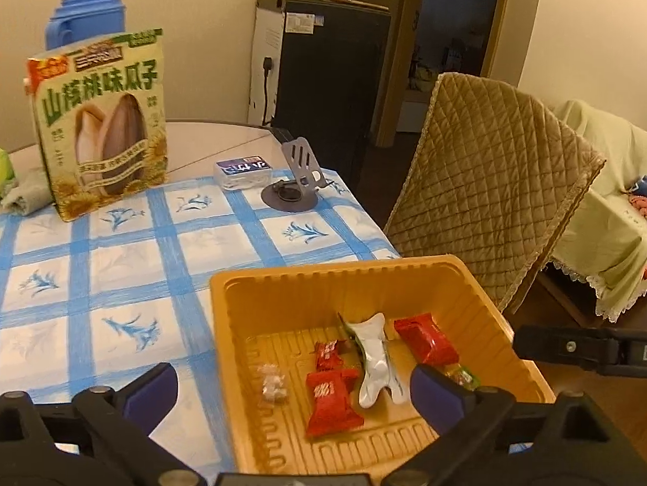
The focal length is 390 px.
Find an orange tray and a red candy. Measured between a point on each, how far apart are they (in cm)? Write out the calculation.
Orange tray: pixel (271, 316), depth ≈ 38.4 cm
Red candy: pixel (425, 339), depth ≈ 37.3 cm
Offset across the image ≈ 15.6 cm
Depth offset = 38.4 − 37.3 = 1.1 cm
Straight-line distance = √(offset across the image² + depth offset²) = √(15.6² + 1.1²) = 15.6 cm
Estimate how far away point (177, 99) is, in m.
1.12
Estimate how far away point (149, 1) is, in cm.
87.7
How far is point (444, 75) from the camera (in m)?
0.78
